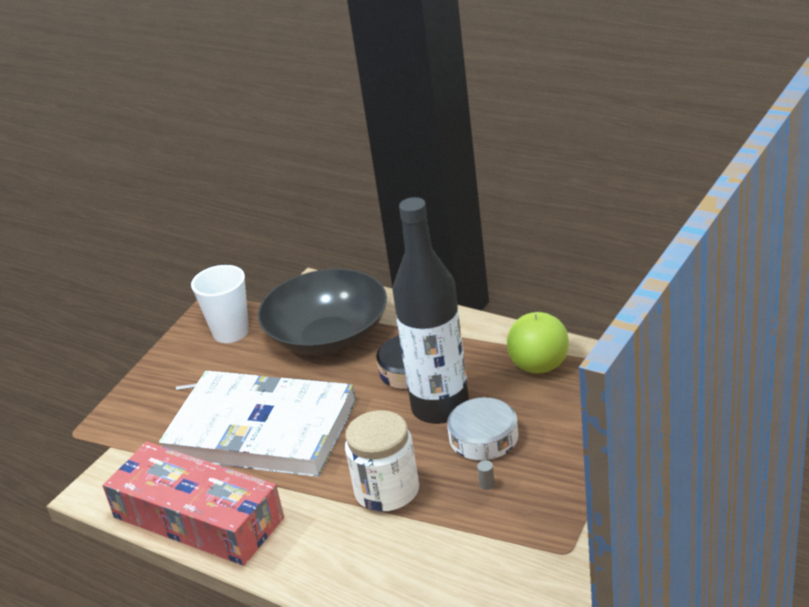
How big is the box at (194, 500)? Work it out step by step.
Real size ≈ 20.8 cm
Endpoints: (115, 471), (273, 530)
Apparent size = √((273 - 115)² + (530 - 471)²) = 169 px
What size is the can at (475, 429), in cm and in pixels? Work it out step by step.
Real size ≈ 8.3 cm
Endpoints: (448, 433), (517, 425)
Apparent size = √((517 - 448)² + (433 - 425)²) = 69 px
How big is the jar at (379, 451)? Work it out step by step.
Real size ≈ 11.5 cm
Endpoints: (373, 412), (389, 510)
Apparent size = √((389 - 373)² + (510 - 412)²) = 99 px
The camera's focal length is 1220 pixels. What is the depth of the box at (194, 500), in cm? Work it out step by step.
Depth = focal length · real size / apparent size = 1220 · 20.8 / 169 = 150.2 cm
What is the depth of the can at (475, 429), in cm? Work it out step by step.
Depth = focal length · real size / apparent size = 1220 · 8.3 / 69 = 146.8 cm
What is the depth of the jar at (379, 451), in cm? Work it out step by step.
Depth = focal length · real size / apparent size = 1220 · 11.5 / 99 = 141.7 cm
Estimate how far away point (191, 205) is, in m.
3.956
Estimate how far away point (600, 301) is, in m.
3.249
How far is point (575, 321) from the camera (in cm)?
319.0
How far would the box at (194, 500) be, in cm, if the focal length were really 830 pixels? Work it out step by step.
Depth = focal length · real size / apparent size = 830 · 20.8 / 169 = 102.2 cm
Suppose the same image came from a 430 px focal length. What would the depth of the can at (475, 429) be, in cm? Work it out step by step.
Depth = focal length · real size / apparent size = 430 · 8.3 / 69 = 51.7 cm
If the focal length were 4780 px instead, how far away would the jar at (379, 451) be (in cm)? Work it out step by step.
Depth = focal length · real size / apparent size = 4780 · 11.5 / 99 = 555.3 cm
